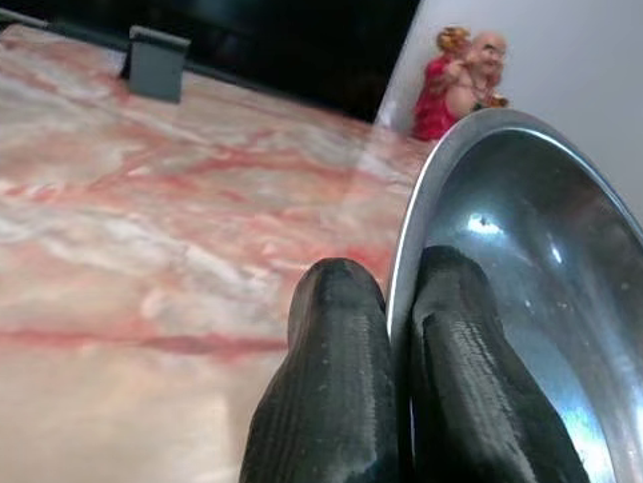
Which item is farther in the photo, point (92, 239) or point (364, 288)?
point (92, 239)

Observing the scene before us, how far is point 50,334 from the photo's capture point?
276 mm

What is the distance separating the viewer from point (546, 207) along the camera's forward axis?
18.4 centimetres

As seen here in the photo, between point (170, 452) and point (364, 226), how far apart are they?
0.35 metres

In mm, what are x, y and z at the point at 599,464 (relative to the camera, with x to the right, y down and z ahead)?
(98, 78, 182)

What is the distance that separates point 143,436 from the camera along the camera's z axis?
239 mm

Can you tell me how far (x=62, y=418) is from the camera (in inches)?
9.23

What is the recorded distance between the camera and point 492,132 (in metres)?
0.14

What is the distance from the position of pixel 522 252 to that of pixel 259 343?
0.18 meters

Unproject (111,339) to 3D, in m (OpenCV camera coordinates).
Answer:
(-0.109, 0.051, 0.286)

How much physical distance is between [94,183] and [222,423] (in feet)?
0.85

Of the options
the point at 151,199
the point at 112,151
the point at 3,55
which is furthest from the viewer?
the point at 3,55

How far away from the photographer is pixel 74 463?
0.711 feet

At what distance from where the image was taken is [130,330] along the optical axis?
29.8cm

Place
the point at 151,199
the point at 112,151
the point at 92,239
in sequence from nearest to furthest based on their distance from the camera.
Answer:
the point at 92,239
the point at 151,199
the point at 112,151

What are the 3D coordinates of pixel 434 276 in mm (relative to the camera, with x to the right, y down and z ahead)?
(19, 6, 89)

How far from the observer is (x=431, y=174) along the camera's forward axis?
0.11 m

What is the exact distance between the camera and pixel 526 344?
0.17m

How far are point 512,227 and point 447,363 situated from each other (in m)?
0.12

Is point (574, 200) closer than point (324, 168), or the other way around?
point (574, 200)

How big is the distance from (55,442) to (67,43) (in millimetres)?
763

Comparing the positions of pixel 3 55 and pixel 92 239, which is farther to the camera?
pixel 3 55

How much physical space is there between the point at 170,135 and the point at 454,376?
1.914ft
